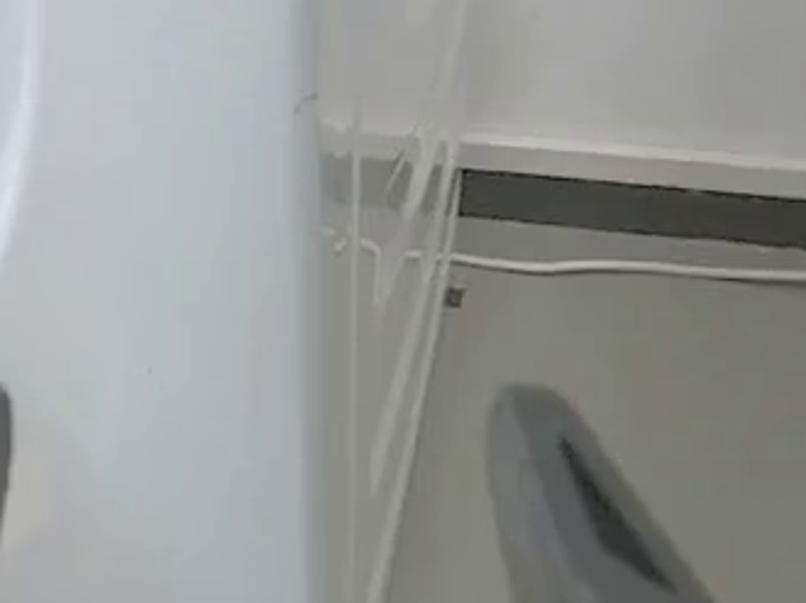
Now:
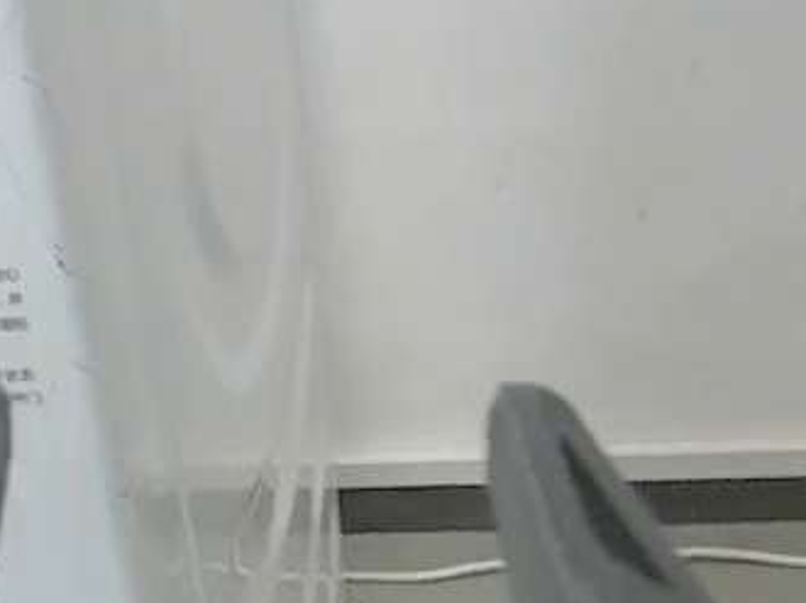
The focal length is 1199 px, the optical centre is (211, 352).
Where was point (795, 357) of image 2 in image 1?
out of view
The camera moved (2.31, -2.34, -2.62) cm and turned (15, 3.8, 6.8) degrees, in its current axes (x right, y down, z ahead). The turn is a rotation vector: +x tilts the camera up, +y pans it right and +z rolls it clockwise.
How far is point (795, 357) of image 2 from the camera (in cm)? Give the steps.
Match in image 1: out of view, so can't triangulate
Depth: about 81.4 cm
